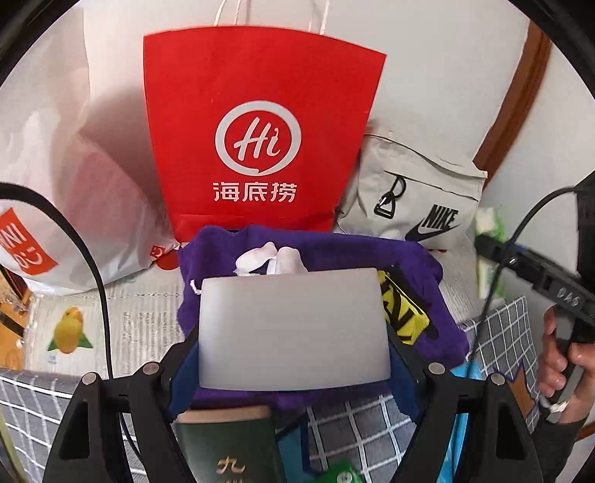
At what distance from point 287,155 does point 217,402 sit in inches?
9.50

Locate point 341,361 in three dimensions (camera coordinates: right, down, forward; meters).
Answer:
(0.018, 0.047, 0.084)

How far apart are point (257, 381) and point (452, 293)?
397 millimetres

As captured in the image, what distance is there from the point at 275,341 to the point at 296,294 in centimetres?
2.1

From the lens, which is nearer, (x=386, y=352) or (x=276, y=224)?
(x=386, y=352)

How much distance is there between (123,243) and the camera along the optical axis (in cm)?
21.8

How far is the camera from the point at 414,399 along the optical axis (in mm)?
58

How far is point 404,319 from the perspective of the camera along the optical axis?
260mm

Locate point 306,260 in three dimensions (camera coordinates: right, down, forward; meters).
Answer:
(0.012, 0.025, 0.317)

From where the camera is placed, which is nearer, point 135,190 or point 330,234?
point 135,190

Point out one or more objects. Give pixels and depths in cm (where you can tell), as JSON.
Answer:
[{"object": "dark green book", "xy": [228, 448], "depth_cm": 11.6}, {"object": "checked bed cover", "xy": [366, 425], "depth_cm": 19.1}, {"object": "grey Nike bag", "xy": [419, 199], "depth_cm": 32.0}, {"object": "white plastic bag", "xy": [85, 183]}, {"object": "purple cloth", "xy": [412, 260], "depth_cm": 34.3}, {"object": "red paper bag", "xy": [258, 133], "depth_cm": 21.2}]

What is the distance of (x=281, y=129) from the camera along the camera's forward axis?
21.4 centimetres

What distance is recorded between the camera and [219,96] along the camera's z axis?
0.578 feet

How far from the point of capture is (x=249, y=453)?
0.386ft

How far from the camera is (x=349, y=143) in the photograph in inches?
9.31

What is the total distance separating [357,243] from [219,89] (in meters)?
0.263

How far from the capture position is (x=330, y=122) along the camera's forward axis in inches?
8.49

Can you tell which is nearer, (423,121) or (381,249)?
(381,249)
